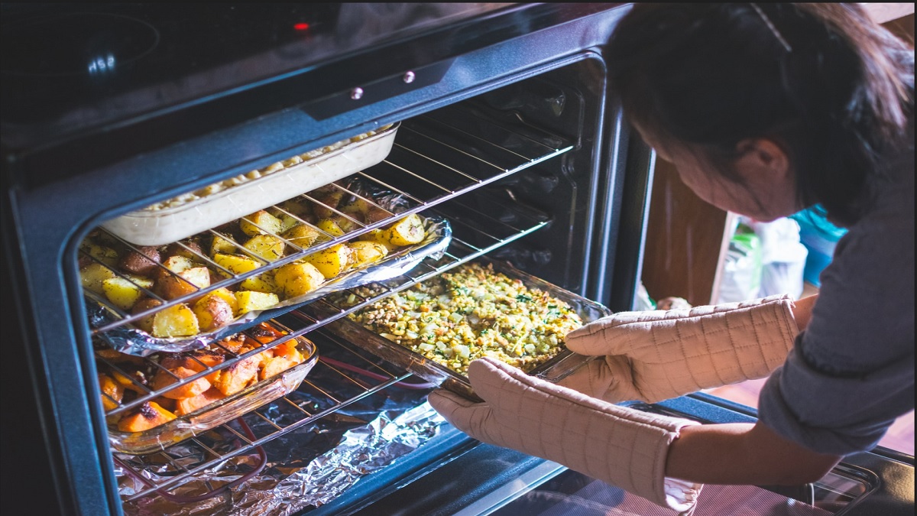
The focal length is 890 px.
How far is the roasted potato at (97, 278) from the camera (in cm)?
122.4
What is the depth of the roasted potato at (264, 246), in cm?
135.0
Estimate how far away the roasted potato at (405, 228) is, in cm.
148.5
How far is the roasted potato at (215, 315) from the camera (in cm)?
121.9
